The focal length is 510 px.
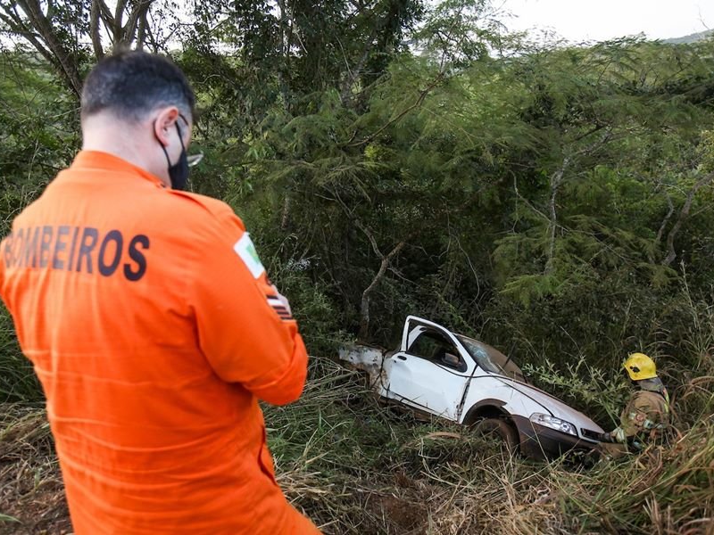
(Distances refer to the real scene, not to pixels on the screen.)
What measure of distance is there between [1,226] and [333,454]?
3.58 m

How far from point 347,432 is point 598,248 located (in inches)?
170

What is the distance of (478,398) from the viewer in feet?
18.2

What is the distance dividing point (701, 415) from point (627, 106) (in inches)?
208

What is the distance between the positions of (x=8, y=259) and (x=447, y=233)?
7.15 m

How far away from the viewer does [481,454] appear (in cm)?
444

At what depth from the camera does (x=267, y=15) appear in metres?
7.38

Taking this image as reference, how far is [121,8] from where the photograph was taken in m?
6.89

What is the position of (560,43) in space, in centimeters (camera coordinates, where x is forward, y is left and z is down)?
(719, -282, -312)

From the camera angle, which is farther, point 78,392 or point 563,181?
point 563,181

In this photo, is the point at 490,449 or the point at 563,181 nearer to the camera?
the point at 490,449

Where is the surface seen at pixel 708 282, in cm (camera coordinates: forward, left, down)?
(763, -517, 22)

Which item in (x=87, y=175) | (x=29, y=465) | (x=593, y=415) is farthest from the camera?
(x=593, y=415)

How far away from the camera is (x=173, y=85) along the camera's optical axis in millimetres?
1243

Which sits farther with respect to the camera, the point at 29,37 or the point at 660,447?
the point at 29,37

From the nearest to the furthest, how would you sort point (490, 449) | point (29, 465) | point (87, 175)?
point (87, 175), point (29, 465), point (490, 449)

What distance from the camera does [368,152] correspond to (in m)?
6.97

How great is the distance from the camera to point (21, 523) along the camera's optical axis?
230cm

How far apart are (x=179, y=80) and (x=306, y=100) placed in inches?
243

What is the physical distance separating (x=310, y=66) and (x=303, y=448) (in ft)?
19.8

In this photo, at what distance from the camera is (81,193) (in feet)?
3.69

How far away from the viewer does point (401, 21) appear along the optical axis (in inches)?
323

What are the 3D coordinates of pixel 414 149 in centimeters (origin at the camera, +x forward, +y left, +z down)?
(650, -73, -149)
